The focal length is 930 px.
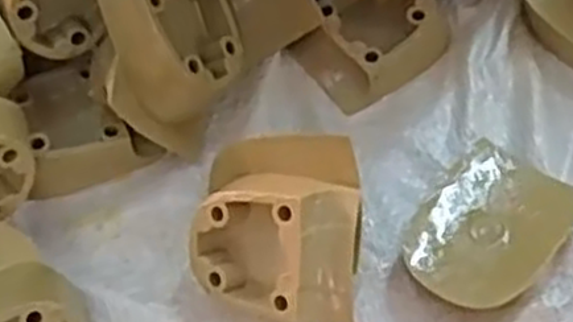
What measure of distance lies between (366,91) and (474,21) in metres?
0.06

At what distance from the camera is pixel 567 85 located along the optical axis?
0.33m

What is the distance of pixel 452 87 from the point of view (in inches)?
12.91

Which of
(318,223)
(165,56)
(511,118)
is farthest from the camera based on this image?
(511,118)

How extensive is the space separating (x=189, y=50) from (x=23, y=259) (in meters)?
0.09

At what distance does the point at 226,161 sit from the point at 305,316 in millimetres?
59

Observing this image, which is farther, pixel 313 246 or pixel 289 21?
pixel 289 21

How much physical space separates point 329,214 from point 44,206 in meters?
0.10

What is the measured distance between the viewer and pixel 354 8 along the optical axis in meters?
0.34

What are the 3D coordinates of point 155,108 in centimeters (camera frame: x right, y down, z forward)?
(-4.2, -1.7, 29.8)

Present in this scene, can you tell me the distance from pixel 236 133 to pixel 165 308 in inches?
2.59

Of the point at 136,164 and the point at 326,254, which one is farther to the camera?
the point at 136,164

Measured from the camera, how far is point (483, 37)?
0.34 m

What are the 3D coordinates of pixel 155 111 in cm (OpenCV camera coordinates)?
(-4.2, -1.6, 29.9)

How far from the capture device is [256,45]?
329 millimetres

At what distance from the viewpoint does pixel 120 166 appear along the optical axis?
0.31 m

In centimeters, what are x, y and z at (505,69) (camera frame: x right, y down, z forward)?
(7.8, -3.3, 33.0)

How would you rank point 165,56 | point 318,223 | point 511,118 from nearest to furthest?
point 318,223 < point 165,56 < point 511,118

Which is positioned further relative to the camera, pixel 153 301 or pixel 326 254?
pixel 153 301

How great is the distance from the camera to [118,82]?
11.42 inches

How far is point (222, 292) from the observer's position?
0.28 metres

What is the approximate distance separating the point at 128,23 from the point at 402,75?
0.325 feet

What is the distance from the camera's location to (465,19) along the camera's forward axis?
1.134 feet
